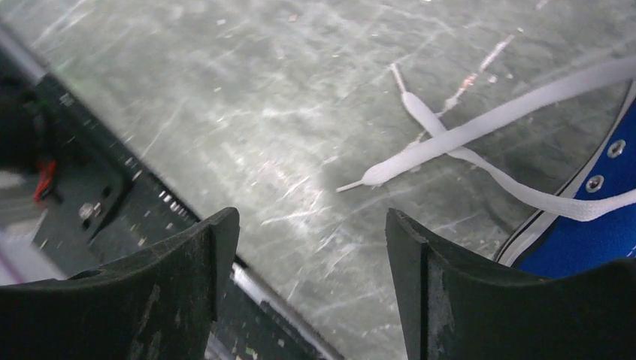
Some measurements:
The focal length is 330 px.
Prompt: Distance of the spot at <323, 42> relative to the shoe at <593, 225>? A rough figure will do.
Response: Roughly 170 millimeters.

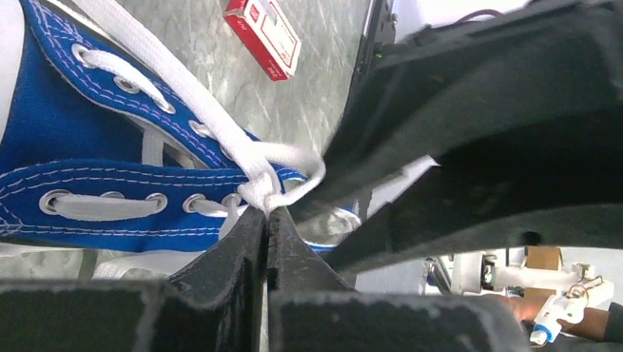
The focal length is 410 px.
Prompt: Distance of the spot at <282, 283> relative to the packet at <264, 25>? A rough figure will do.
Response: Roughly 230 millimeters.

